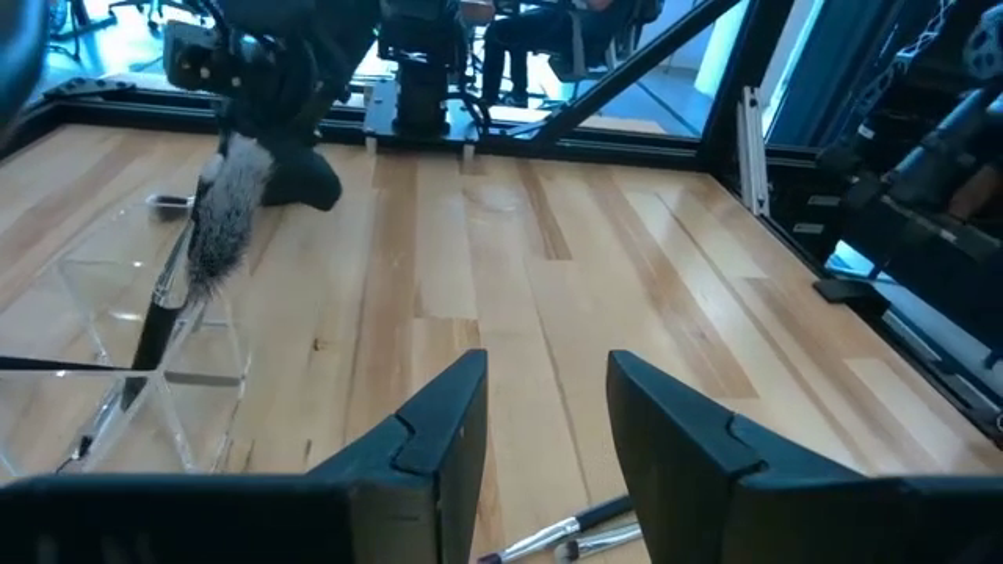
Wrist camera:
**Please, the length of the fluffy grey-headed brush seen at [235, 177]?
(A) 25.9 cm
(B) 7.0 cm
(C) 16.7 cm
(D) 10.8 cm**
B

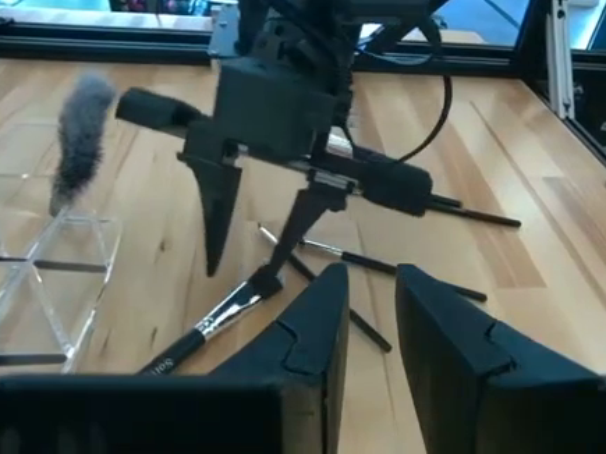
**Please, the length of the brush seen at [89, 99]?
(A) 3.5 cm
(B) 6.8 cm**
B

